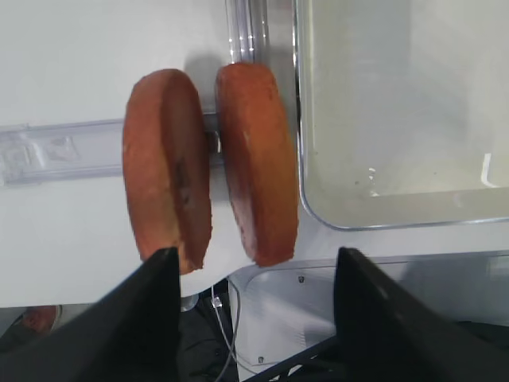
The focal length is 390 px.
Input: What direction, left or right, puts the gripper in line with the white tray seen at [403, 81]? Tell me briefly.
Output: right
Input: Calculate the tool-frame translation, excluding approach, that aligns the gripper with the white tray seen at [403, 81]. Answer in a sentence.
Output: Move 8.4 cm to the right and 3.7 cm up.
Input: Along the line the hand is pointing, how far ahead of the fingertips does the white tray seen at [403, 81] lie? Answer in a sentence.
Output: That'd be 12.3 cm.
